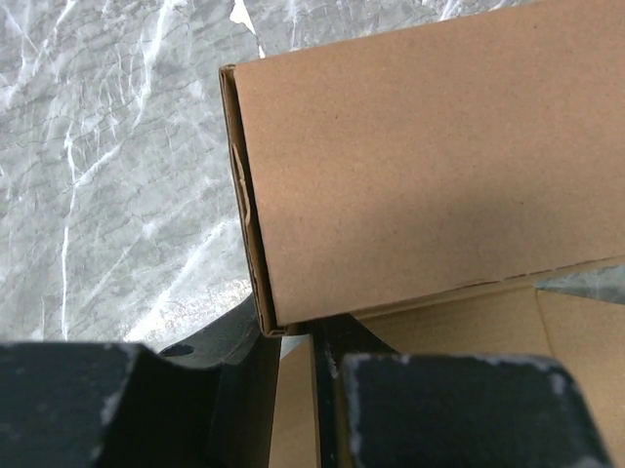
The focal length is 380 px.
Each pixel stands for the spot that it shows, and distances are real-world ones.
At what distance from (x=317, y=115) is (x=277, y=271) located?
0.126 ft

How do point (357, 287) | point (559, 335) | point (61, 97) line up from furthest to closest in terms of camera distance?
point (61, 97) > point (559, 335) > point (357, 287)

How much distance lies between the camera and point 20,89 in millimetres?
199

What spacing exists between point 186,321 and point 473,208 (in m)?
0.14

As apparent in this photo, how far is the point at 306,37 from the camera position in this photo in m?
0.20

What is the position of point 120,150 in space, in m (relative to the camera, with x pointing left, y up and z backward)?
(0.096, 0.043, -0.191)

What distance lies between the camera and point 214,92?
19.4 centimetres

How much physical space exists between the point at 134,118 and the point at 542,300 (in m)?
0.21

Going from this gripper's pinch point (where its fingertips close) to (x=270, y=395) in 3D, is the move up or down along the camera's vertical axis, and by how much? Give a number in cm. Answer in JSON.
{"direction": "down", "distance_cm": 2.8}

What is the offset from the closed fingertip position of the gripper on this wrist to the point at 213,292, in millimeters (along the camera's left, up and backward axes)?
(39, -8, -28)

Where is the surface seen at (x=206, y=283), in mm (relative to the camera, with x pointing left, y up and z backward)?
(49, -22, -178)

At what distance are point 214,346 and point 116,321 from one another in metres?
0.12

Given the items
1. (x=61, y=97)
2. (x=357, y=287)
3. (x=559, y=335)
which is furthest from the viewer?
(x=61, y=97)

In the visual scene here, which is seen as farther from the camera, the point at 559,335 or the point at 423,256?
the point at 559,335

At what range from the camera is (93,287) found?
18.0 centimetres

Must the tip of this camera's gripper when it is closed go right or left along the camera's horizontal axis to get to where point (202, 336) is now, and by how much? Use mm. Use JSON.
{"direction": "left", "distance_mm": 18}

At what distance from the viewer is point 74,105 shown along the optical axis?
0.20 m

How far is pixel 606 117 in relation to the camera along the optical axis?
8.7 cm

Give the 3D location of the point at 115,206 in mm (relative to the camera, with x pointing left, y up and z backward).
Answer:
(96, 15, -186)

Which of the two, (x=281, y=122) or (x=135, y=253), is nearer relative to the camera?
(x=281, y=122)

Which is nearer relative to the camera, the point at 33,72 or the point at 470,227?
the point at 470,227

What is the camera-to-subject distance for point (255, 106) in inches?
3.61

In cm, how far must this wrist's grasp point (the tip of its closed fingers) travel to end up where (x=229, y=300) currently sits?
4.3

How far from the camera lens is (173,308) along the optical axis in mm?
177

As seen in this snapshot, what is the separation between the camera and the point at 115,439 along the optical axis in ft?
0.10
